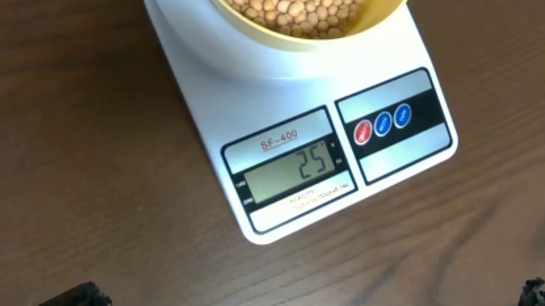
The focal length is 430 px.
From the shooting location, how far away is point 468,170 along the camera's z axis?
28.5 centimetres

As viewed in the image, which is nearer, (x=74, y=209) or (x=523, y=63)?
(x=74, y=209)

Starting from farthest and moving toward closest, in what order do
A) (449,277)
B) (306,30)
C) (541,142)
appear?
(541,142), (449,277), (306,30)

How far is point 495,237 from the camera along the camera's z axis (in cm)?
28.1

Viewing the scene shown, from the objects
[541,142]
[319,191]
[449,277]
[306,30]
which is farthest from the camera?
[541,142]

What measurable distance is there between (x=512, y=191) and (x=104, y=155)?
0.887 ft

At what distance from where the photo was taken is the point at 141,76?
26.4cm

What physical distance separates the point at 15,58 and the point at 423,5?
0.854 ft

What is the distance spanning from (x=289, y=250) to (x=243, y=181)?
0.177 feet

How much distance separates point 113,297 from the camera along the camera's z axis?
0.246 m

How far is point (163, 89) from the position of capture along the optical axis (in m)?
0.265

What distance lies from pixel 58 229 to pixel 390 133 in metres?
0.200

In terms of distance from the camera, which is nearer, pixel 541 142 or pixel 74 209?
pixel 74 209

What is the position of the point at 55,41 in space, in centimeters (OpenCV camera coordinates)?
(-12.4, -6.4, 26.1)

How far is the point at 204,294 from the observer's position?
252 millimetres

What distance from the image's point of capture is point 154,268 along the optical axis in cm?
25.0

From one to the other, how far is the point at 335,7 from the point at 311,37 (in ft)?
0.076

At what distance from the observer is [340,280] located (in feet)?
0.863

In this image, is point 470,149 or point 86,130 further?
point 470,149

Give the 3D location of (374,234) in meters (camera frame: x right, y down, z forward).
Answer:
(0.067, 0.053, 0.270)

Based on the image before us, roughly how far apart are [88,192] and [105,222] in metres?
0.020

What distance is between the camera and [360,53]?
25.9 cm

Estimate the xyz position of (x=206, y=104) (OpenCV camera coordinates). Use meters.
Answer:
(-0.036, -0.027, 0.243)
